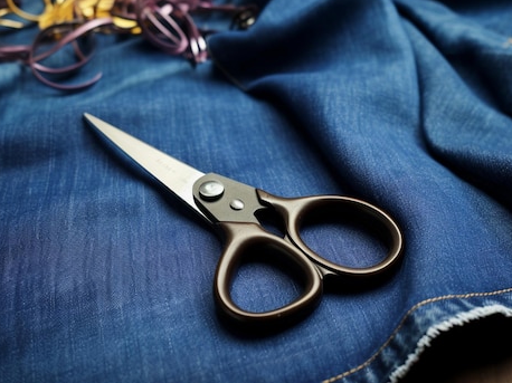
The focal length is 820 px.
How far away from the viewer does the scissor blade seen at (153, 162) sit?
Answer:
Depth: 0.338m.
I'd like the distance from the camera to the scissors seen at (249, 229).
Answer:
Around 0.303m.
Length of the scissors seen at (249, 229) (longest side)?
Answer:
Estimated 0.126m.
